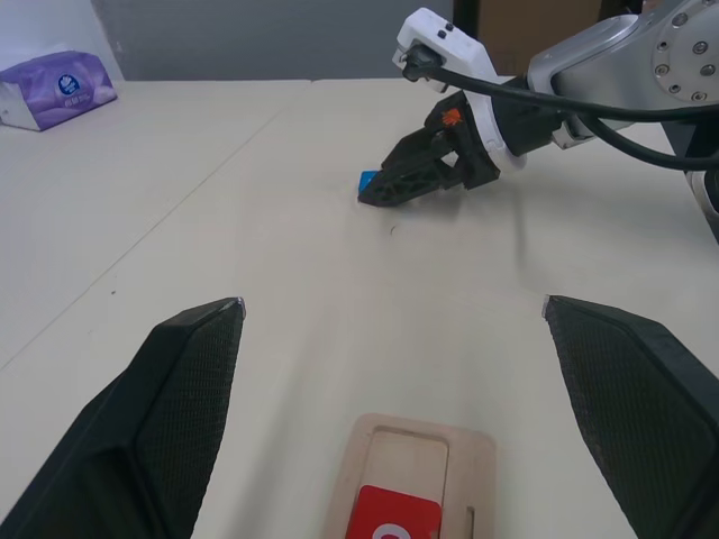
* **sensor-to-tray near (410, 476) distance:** 17.5 centimeters
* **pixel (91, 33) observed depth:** 70.6 centimeters
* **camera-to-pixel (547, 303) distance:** 10.4 centimeters
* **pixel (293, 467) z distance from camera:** 18.5 centimeters
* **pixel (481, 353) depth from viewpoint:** 22.1 centimeters
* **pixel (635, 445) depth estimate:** 7.1 centimeters
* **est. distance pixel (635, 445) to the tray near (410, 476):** 11.9 centimeters
